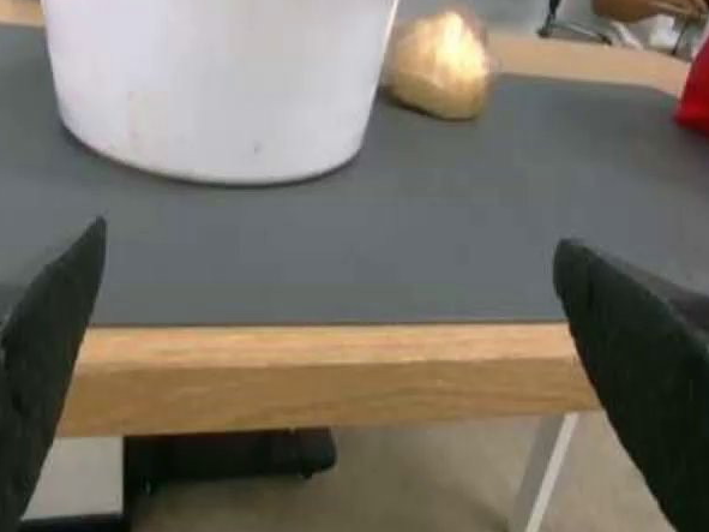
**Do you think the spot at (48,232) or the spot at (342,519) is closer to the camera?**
The spot at (48,232).

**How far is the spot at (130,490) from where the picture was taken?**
About 111 centimeters.

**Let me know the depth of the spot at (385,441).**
About 142 centimeters.

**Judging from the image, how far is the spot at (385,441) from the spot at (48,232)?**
About 124 centimeters.

